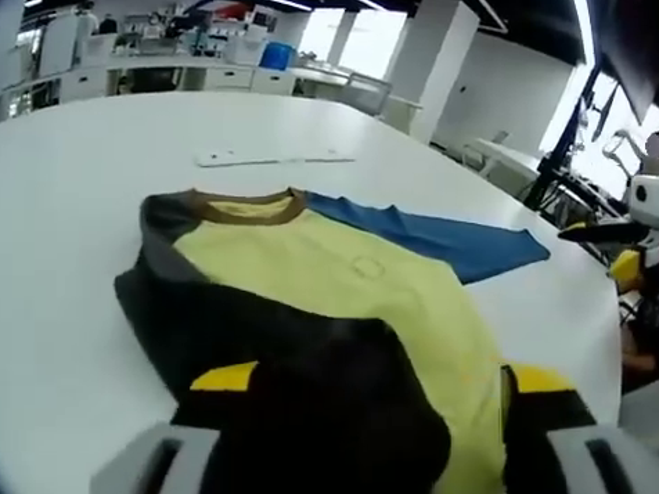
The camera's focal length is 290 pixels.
the spot at [482, 486] camera range: 0.096 metres.
depth at the garment at [339, 295]: 0.234 metres.
camera depth of the thin pale strip at [270, 158]: 0.451 metres.
the spot at [236, 223] depth from viewpoint: 0.281 metres.
